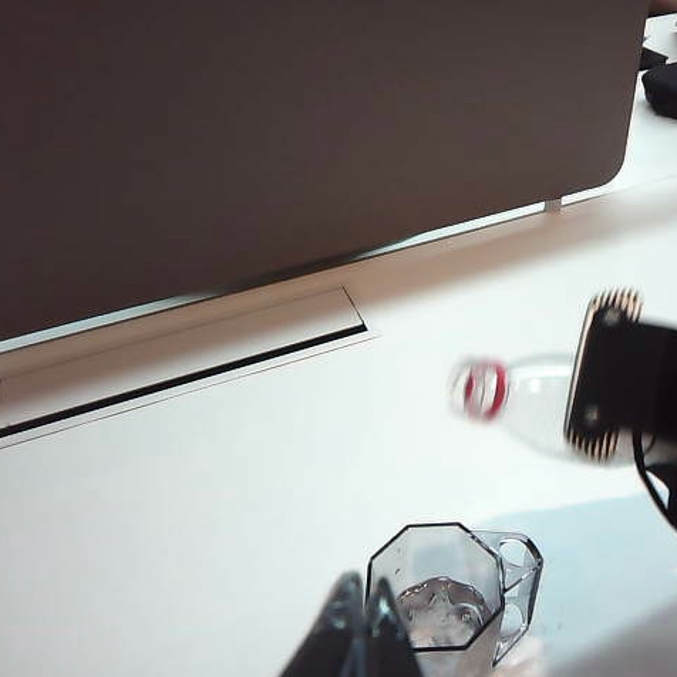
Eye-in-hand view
Operator: Relative to my fingertips, how far to the side is the mug in cm? Answer in a sentence.
Robot: The side offset from the fingertips to the mug works out to 2.9 cm to the right.
Operator: how far do the fingers have to go forward to get to the mug
Measure in cm. Answer in a sentence.
Robot: In the pointing direction, the distance still to close between the jaws and the mug is 22.8 cm.
